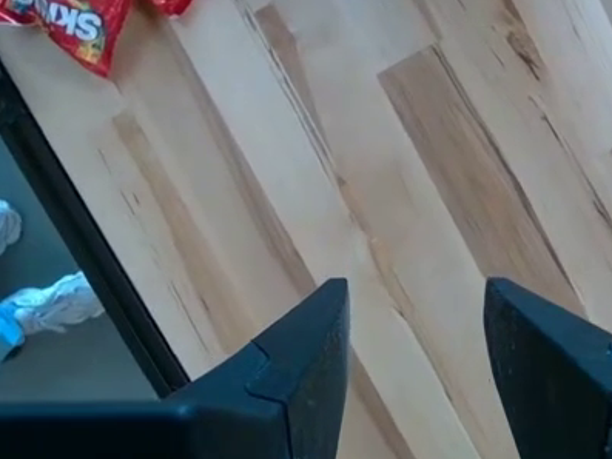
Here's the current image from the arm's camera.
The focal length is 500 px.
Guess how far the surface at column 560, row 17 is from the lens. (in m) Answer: 0.261 m
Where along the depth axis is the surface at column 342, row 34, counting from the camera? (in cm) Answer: 27.8 cm
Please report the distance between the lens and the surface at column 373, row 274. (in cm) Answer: 29.3 cm
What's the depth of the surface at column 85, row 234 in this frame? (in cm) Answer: 31.1 cm
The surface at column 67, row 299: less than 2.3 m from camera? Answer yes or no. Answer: yes
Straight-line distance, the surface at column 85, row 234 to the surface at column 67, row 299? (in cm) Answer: 97.2 cm
